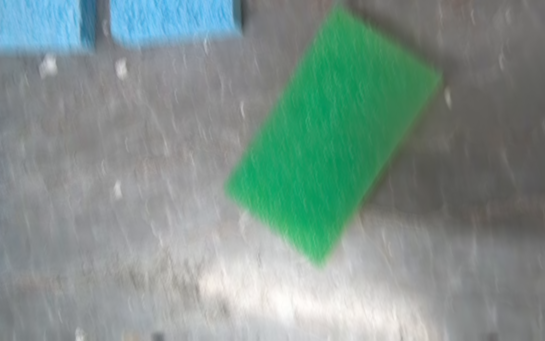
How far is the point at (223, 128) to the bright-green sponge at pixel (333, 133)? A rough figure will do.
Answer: about 0.07 meters
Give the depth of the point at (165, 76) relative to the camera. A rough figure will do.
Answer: about 0.24 meters
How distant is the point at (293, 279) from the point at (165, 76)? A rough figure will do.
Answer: about 0.14 meters
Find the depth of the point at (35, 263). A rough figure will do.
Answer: about 0.26 meters
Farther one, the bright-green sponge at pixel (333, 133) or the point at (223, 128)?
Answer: the point at (223, 128)
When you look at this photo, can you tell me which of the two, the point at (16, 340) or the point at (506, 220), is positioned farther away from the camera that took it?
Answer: the point at (16, 340)
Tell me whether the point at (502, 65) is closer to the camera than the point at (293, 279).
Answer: yep
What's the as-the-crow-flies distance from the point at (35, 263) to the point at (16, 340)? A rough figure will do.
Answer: about 0.05 meters
